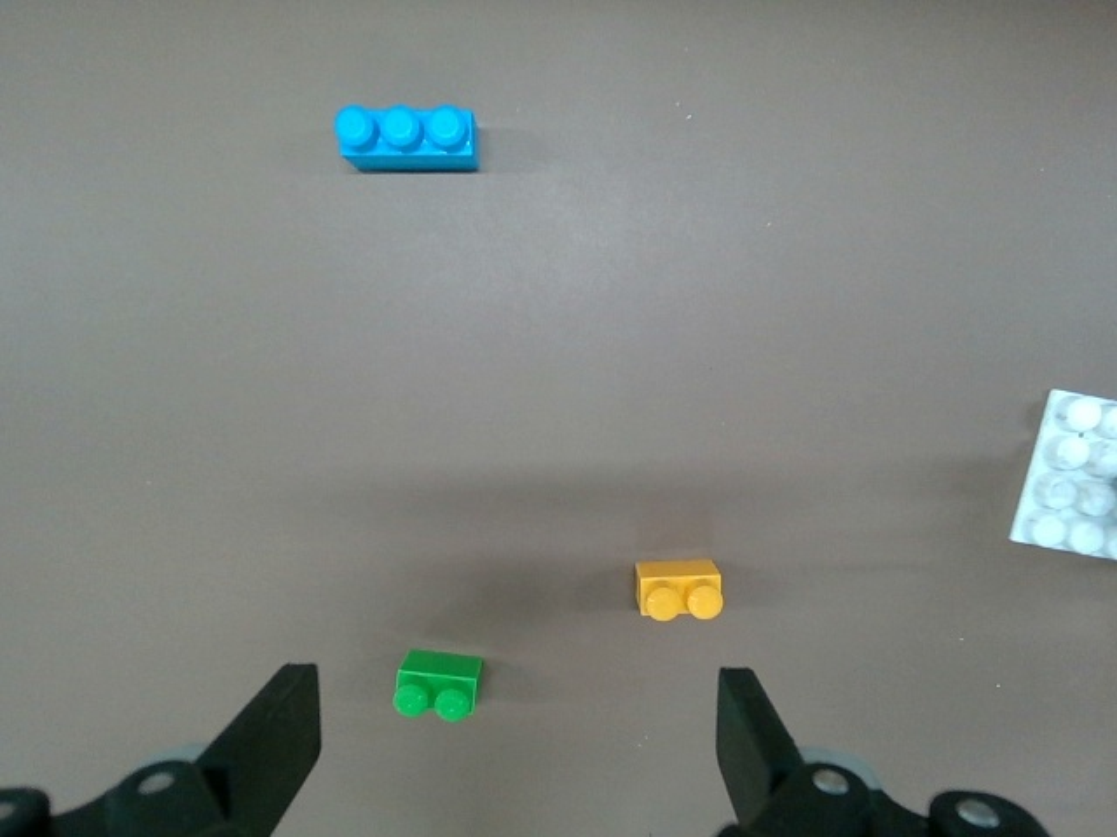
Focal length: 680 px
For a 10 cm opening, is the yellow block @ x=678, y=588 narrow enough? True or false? true
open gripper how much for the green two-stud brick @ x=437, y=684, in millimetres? ~65 mm
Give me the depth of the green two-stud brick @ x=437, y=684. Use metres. ~0.527 m
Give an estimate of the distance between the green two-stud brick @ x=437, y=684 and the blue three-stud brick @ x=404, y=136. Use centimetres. ~40.8 cm
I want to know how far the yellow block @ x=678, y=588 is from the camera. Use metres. ~0.517 m
